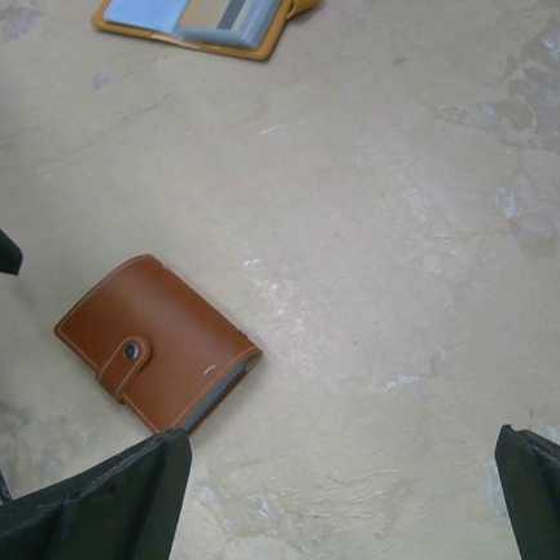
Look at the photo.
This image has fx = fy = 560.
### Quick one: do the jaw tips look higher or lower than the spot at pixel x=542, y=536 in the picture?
higher

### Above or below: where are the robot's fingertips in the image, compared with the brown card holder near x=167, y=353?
below

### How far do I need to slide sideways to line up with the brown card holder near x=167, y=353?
left: 103 mm

